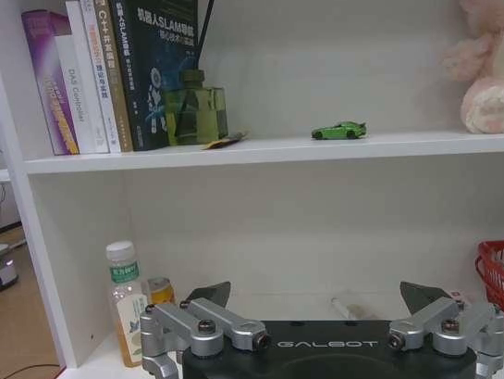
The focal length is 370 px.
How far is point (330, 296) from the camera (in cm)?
77.4
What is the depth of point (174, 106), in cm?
58.8
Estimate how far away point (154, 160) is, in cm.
49.6
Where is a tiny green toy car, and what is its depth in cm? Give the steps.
Location: (348, 130)
Endpoints: (311, 132), (365, 129)
Apparent size = sqrt((365 - 311)**2 + (132 - 129)**2) = 54 px
Physical size ~ 7.9 cm
Depth = focal length * physical size / apparent size = 370 * 7.9 / 54 = 54.1 cm
